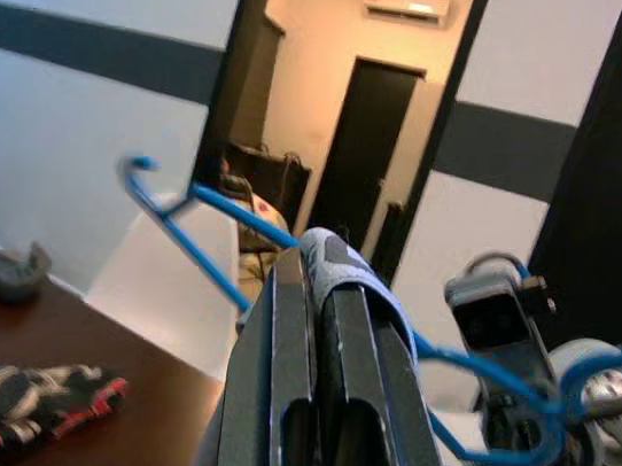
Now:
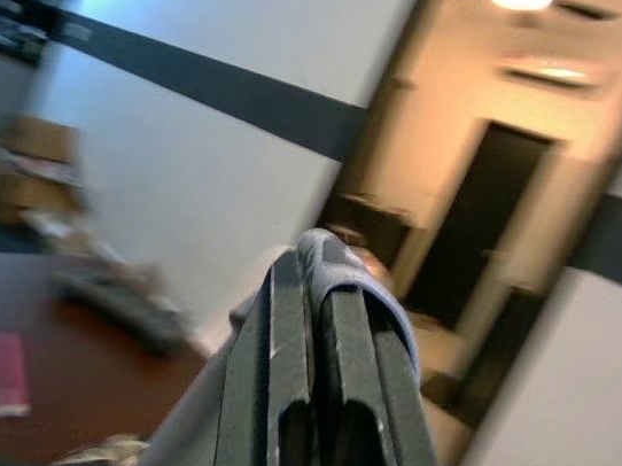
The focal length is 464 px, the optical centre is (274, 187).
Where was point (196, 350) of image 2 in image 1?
[61, 295]
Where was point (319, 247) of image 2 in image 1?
on the gripper
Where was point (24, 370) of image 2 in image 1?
out of view
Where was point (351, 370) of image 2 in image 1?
on the gripper
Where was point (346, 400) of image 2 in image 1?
on the gripper
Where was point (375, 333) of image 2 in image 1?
on the gripper
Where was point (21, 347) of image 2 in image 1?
out of view
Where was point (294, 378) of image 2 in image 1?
on the gripper
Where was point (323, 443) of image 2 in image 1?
on the gripper
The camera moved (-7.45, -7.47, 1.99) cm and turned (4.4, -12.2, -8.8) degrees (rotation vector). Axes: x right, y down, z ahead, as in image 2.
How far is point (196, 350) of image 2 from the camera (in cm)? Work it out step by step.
Match in image 1: (61, 295)
Lens distortion: small
Corrected for the turn = (61, 295) rotated by (-4.4, 12.2, 8.8) degrees = (153, 299)
Shift in y = 299 - 350 = -51 px
Pixels from centre = 299 - 187 = 112 px
Depth = (focal length * move down - pixels from centre * move ahead) / shift = (464 * (-7.47) - 112 * 1.99) / (-51) = (-3466.08 - 222.88) / (-51) = -3688.96 / (-51) = 72.3 cm
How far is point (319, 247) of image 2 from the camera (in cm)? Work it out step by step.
Match in image 1: it moves with the camera, so can't triangulate
Depth ~ 10.1 cm
